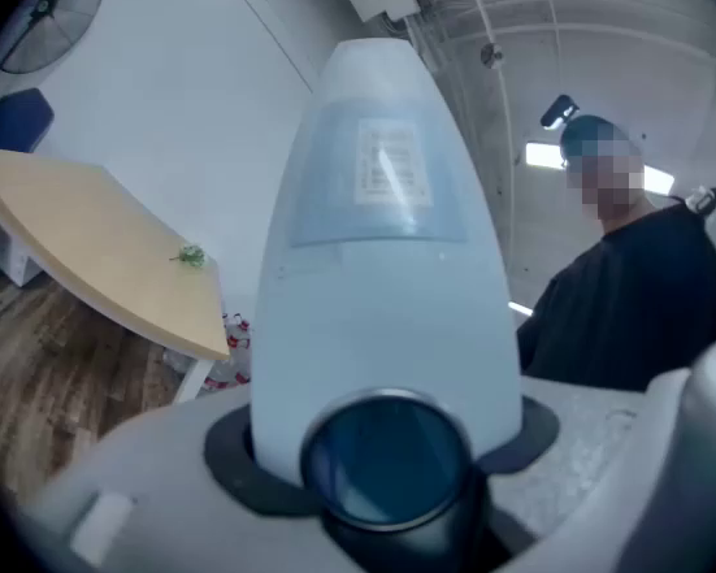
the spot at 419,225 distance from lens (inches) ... 2.9
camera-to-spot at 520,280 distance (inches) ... 137.2
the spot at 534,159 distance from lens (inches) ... 45.3
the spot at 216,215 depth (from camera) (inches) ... 48.5
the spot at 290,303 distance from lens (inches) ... 2.7
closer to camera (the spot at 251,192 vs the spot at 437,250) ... spot at 437,250
